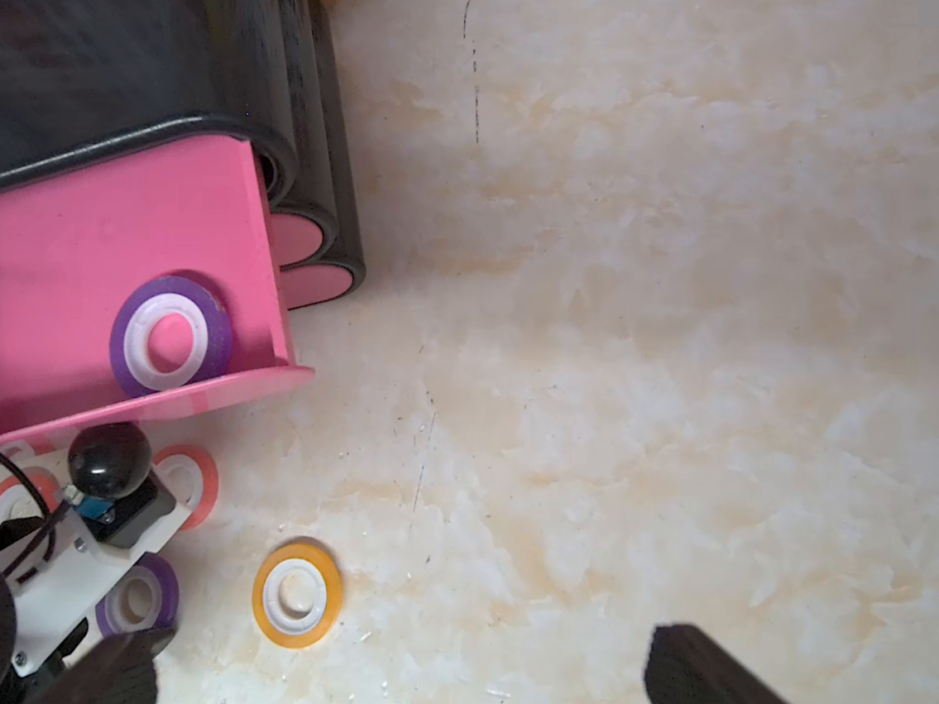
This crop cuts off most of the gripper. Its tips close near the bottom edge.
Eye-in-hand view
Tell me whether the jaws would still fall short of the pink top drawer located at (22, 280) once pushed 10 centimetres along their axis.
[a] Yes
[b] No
a
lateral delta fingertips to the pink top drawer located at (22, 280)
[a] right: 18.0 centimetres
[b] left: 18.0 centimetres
b
